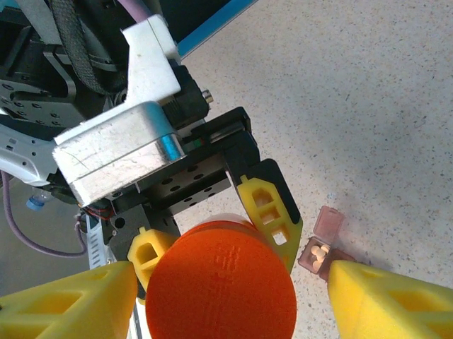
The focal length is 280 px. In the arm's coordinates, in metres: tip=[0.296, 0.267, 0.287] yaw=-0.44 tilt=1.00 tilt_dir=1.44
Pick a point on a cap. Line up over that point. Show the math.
Cap: pixel (221, 271)
Going straight down, the gripper lands at: (231, 275)
Gap right in the picture ≈ -0.001 m
Gap up in the picture ≈ 0.000 m
Picture right, in the arm's axes = (cos(yaw), sin(yaw)) = (cos(-0.44), sin(-0.44)) = (0.905, -0.426)
Picture up, in the arm's axes = (-sin(yaw), cos(yaw)) = (0.426, 0.905)
Move = gap right * picture right + gap up * picture up = -0.001 * (0.905, -0.426) + 0.000 * (0.426, 0.905) = (-0.001, 0.000) m
New position = tip + move = (0.296, 0.267) + (-0.001, 0.000) = (0.295, 0.267) m
Distance to move = sqrt((-0.001)^2 + 0.000^2) = 0.001 m
Lined up to begin with (within 0.02 m)? 0.001 < 0.02, so yes
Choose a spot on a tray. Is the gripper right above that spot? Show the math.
Tray: pixel (311, 263)
Going straight down, the gripper lands at: (231, 275)
Gap right in the picture ≈ -0.016 m (measured parallel to the ground, though from here the point appears right of the landing spot)
Gap up in the picture ≈ 0.039 m
Picture right, in the arm's axes = (cos(yaw), sin(yaw)) = (cos(-0.44), sin(-0.44)) = (0.905, -0.426)
Picture up, in the arm's axes = (-sin(yaw), cos(yaw)) = (0.426, 0.905)
Move = gap right * picture right + gap up * picture up = -0.016 * (0.905, -0.426) + 0.039 * (0.426, 0.905) = (0.002, 0.042) m
New position = tip + move = (0.296, 0.267) + (0.002, 0.042) = (0.298, 0.309) m
Distance to move = sqrt(0.002^2 + 0.042^2) = 0.042 m
Lined up (within 0.02 m)? 0.042 >= 0.02, so no
